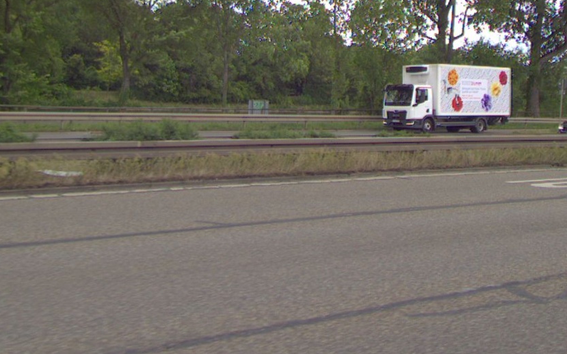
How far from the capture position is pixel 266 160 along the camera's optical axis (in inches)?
509

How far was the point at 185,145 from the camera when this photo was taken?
41.1 ft

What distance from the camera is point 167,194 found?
998 cm

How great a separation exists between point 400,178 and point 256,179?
267 cm

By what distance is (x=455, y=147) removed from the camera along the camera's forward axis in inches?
633

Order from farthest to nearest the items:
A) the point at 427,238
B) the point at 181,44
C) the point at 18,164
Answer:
1. the point at 181,44
2. the point at 18,164
3. the point at 427,238

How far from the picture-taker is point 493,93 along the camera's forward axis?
3921 centimetres

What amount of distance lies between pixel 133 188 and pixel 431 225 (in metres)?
4.63

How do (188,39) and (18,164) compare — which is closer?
(18,164)

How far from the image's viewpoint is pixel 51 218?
25.4ft

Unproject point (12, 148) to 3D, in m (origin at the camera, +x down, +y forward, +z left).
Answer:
(-0.44, 10.89, 4.45)

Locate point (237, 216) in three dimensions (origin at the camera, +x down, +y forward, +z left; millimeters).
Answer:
(452, 8143, 558)

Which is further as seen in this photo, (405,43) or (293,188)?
(405,43)

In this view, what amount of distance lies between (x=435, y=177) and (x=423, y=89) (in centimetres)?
2369

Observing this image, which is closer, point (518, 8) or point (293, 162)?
point (293, 162)

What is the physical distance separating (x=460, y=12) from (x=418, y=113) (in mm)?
16495

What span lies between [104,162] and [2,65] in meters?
24.6

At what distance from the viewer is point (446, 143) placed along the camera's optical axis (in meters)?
16.1

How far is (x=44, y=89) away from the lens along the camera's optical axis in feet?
111

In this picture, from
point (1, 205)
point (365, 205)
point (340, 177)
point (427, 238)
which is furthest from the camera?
point (340, 177)

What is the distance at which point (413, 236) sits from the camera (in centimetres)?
738

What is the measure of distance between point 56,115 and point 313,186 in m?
25.2

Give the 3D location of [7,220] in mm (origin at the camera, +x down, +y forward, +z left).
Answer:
(478, 7655, 3156)
